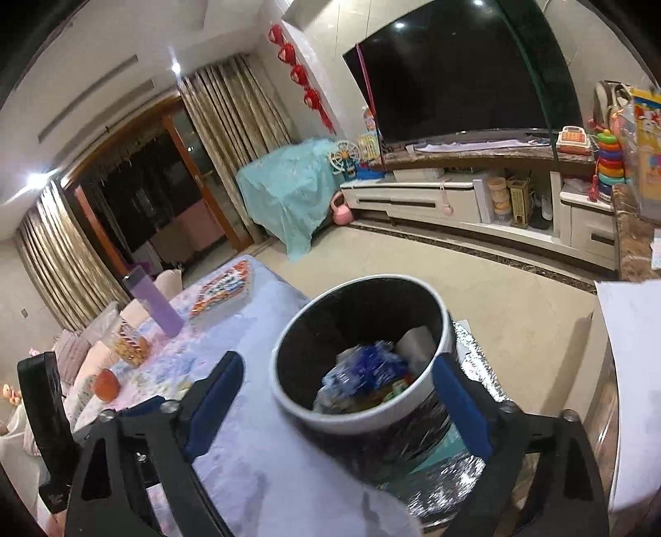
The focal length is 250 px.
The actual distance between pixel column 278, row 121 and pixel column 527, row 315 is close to 2.937 meters.
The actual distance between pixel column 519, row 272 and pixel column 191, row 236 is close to 4.003 meters.
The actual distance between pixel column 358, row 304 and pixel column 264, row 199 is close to 1.981 meters.
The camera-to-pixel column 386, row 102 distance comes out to 1.162 meters.
